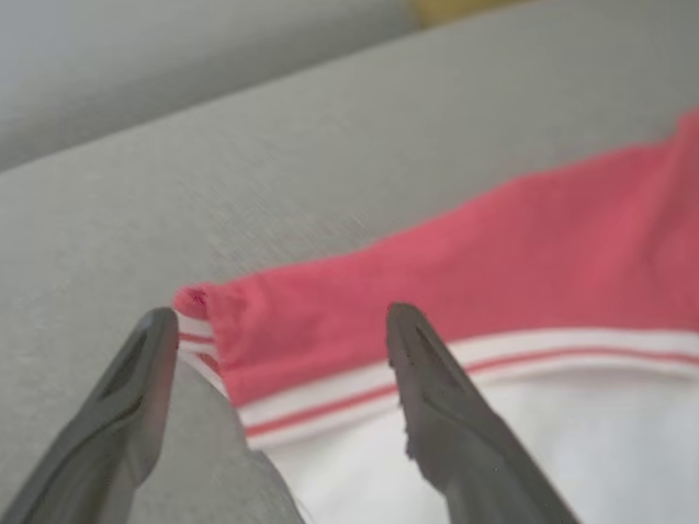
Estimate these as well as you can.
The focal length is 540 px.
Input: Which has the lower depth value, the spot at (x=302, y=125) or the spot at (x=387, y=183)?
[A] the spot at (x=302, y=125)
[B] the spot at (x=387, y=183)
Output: B
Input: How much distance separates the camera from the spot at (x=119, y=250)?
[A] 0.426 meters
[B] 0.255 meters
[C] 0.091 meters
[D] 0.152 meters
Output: B
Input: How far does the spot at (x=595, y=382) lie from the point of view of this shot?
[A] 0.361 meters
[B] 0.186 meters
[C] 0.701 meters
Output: B
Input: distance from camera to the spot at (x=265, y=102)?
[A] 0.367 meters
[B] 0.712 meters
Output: A
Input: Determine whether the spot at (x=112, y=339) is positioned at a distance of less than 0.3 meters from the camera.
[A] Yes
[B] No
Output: A
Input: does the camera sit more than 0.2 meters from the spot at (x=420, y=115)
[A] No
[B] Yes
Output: B
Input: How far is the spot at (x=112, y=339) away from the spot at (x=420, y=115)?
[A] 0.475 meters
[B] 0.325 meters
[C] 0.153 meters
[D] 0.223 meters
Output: D
